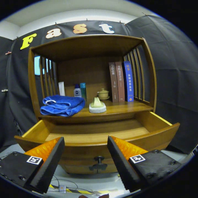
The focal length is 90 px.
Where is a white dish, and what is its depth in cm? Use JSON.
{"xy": [97, 106], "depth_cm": 36.8}
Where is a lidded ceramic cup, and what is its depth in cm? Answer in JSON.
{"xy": [103, 94], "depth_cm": 57.2}
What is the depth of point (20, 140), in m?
0.189
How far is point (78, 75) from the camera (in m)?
0.653
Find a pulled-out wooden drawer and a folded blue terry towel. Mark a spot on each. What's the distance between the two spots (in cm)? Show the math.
Pulled-out wooden drawer: at (97, 137), depth: about 36.1 cm
Folded blue terry towel: at (62, 105), depth: about 38.9 cm
Offset in the image plane: about 22.5 cm
Depth offset = 38.9 - 36.1 = 2.8 cm
Distance = sqrt(offset in the image plane^2 + depth offset^2) = sqrt(22.5^2 + 2.8^2) = 22.7 cm
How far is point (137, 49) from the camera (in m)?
0.350
